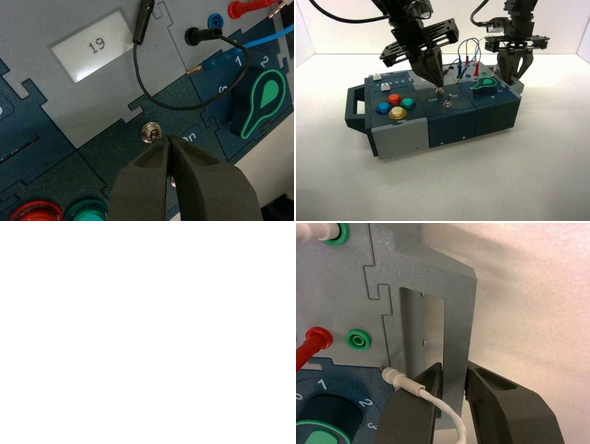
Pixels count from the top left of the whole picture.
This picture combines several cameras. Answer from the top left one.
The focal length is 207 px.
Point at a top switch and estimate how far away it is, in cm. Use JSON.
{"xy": [151, 132], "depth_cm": 16.3}
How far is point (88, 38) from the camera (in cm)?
13.1
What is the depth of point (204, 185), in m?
0.073
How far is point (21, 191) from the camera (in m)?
0.136
